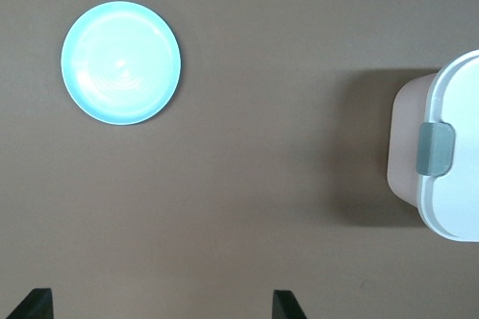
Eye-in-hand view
<question>Estimate the camera's range to the white lidded box.
A: 0.229 m
B: 0.447 m</question>
<answer>B</answer>
<question>Planning a pinch grasp on the empty light-blue plate: how wide is it?
A: 0.105 m
B: 0.186 m</question>
<answer>B</answer>
<question>What's the depth of the empty light-blue plate in this frame?
A: 0.377 m
B: 0.899 m
C: 0.582 m</question>
<answer>C</answer>
